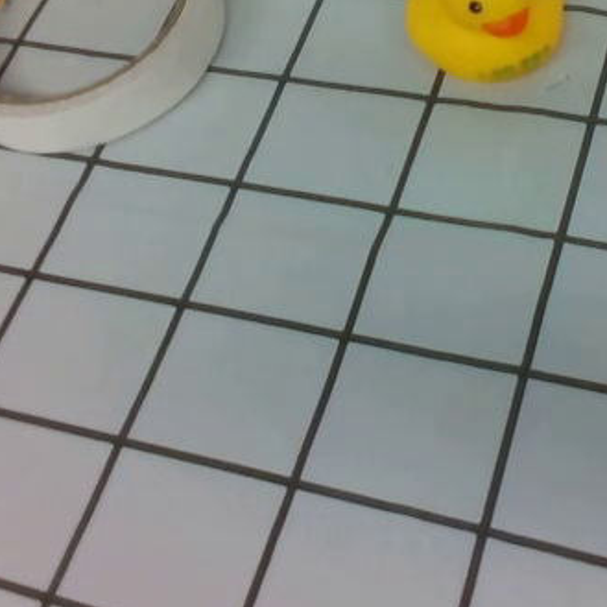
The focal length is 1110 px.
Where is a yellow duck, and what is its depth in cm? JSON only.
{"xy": [484, 10], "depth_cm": 30.8}
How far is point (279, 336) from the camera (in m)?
0.301
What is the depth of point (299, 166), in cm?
33.1
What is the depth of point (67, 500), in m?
0.287
